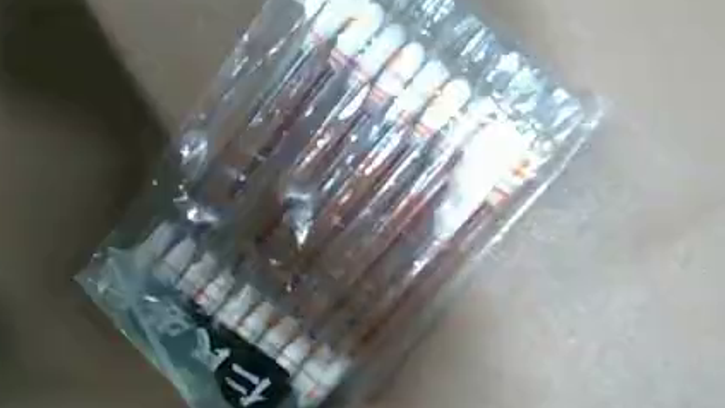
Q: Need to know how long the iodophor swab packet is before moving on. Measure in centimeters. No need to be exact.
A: 11
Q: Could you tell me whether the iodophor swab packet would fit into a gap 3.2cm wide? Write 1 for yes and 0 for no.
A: 0
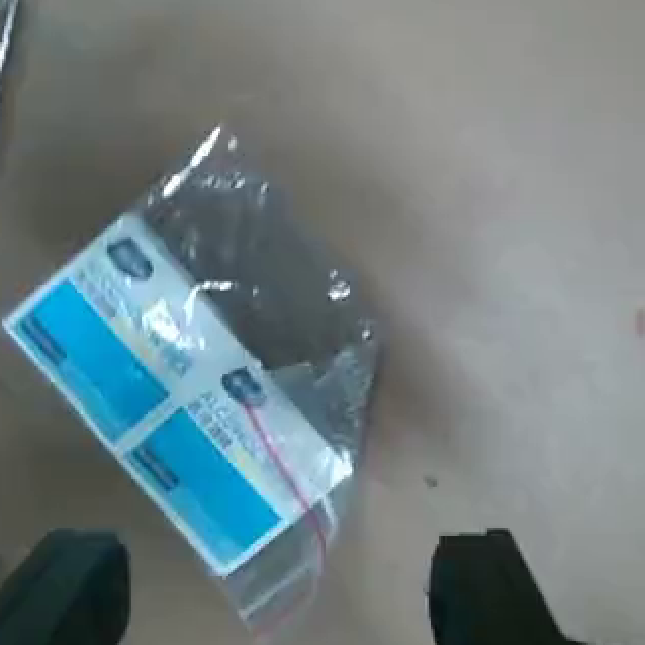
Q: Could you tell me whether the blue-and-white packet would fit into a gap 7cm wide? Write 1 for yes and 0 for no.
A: 0
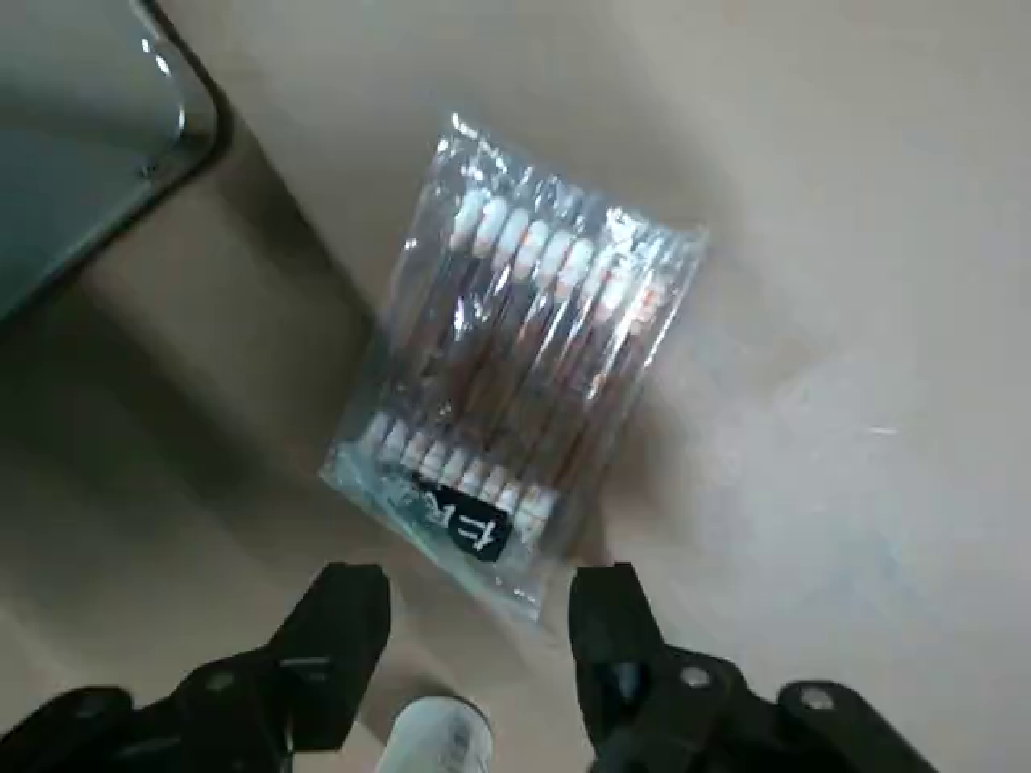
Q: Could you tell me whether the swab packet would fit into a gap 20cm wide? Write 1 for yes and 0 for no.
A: 1
